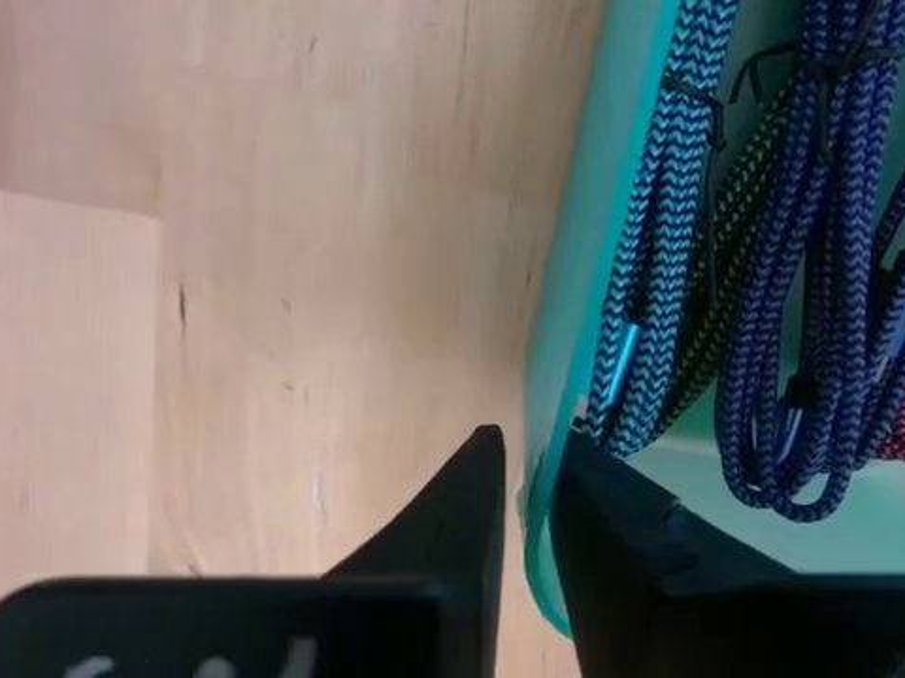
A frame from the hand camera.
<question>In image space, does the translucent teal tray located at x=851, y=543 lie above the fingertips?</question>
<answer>no</answer>
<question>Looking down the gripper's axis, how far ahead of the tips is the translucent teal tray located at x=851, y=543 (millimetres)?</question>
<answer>26</answer>
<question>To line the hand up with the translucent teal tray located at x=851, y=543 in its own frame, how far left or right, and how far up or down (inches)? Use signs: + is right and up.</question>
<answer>[3.2, -1.7]</answer>
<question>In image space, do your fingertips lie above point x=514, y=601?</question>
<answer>yes</answer>
